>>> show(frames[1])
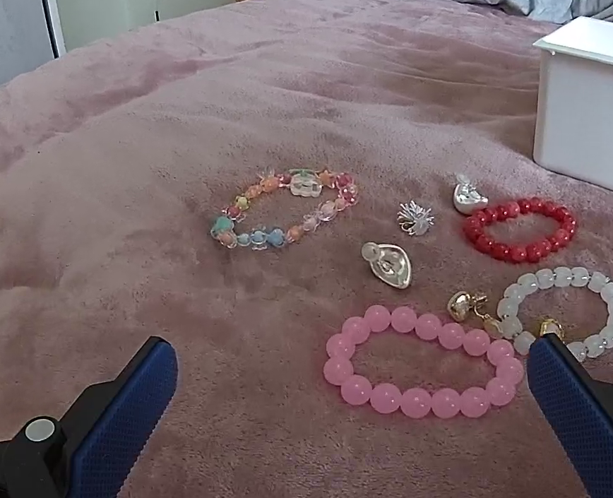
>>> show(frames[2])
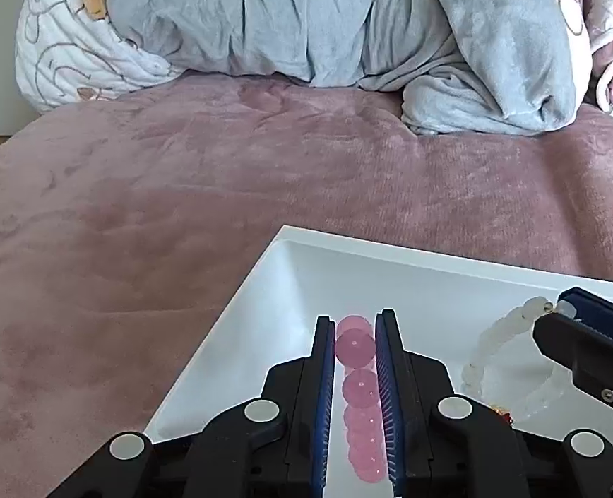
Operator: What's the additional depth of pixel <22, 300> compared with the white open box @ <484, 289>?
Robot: The additional distance from the camera to pixel <22, 300>, beyond the white open box @ <484, 289>, is 12.7 centimeters.
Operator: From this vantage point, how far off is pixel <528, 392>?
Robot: From where the picture was taken, pixel <528, 392> is about 28.0 centimeters away.
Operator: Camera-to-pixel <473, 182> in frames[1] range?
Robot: By my estimate, pixel <473, 182> in frames[1] is 27.4 centimeters from the camera.
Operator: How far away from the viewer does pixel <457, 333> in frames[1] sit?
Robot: Along the camera's viewing axis, pixel <457, 333> in frames[1] is 18.2 centimeters out.
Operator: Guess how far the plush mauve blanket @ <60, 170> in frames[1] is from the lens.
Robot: The camera is separated from the plush mauve blanket @ <60, 170> in frames[1] by 29.1 centimeters.
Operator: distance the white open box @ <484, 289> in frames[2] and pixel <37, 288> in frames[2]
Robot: The white open box @ <484, 289> in frames[2] and pixel <37, 288> in frames[2] are 41.8 centimeters apart.
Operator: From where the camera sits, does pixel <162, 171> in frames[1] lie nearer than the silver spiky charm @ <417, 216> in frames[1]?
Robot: No
